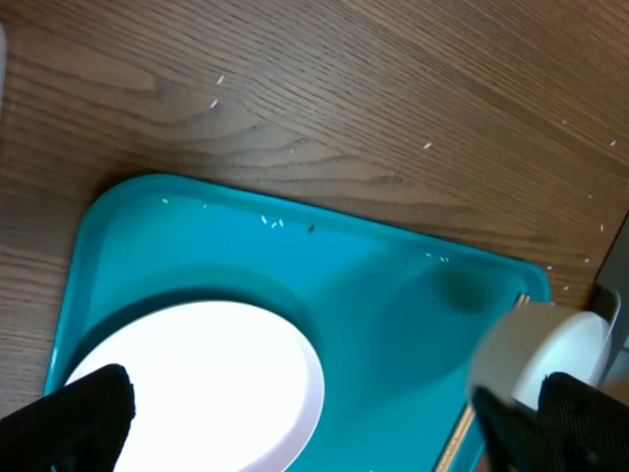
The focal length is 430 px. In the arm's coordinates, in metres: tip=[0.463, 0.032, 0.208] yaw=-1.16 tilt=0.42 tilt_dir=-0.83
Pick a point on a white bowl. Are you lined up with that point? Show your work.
White bowl: at (220, 361)
Spot straight below the gripper: (212, 196)
Offset right in the picture ~ -0.004 m
Offset up in the picture ~ -0.120 m
Picture right, in the arm's axes = (cos(yaw), sin(yaw)) = (cos(-1.16), sin(-1.16)) = (0.399, -0.917)
Picture up, in the arm's axes = (-sin(yaw), cos(yaw)) = (0.917, 0.399)
Move = offset right * picture right + offset up * picture up = -0.004 * (0.399, -0.917) + (-0.120) * (0.917, 0.399) = (-0.112, -0.044) m
Target = tip + move = (0.463, 0.032) + (-0.112, -0.044) = (0.351, -0.012) m
Distance to move = sqrt((-0.112)**2 + (-0.044)**2) = 0.120 m
Lined up (within 0.02 m)? 0.120 >= 0.02, so no
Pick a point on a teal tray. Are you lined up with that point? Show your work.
Teal tray: at (392, 295)
Spot straight below the gripper: (212, 196)
Offset right in the picture ~ 0.140 m
Offset up in the picture ~ -0.098 m
Picture right, in the arm's axes = (cos(yaw), sin(yaw)) = (cos(-1.16), sin(-1.16)) = (0.399, -0.917)
Picture up, in the arm's axes = (-sin(yaw), cos(yaw)) = (0.917, 0.399)
Move = offset right * picture right + offset up * picture up = 0.140 * (0.399, -0.917) + (-0.098) * (0.917, 0.399) = (-0.034, -0.167) m
Target = tip + move = (0.463, 0.032) + (-0.034, -0.167) = (0.429, -0.135) m
Distance to move = sqrt((-0.034)**2 + (-0.167)**2) = 0.170 m
Lined up (within 0.02 m)? 0.170 >= 0.02, so no
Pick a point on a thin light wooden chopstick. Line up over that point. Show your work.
Thin light wooden chopstick: at (454, 437)
Spot straight below the gripper: (212, 196)
Offset right in the picture ~ 0.225 m
Offset up in the picture ~ -0.280 m
Picture right, in the arm's axes = (cos(yaw), sin(yaw)) = (cos(-1.16), sin(-1.16)) = (0.399, -0.917)
Picture up, in the arm's axes = (-sin(yaw), cos(yaw)) = (0.917, 0.399)
Move = offset right * picture right + offset up * picture up = 0.225 * (0.399, -0.917) + (-0.280) * (0.917, 0.399) = (-0.167, -0.318) m
Target = tip + move = (0.463, 0.032) + (-0.167, -0.318) = (0.296, -0.286) m
Distance to move = sqrt((-0.167)**2 + (-0.318)**2) = 0.359 m
Lined up to begin with (within 0.02 m)? 0.359 >= 0.02, so no
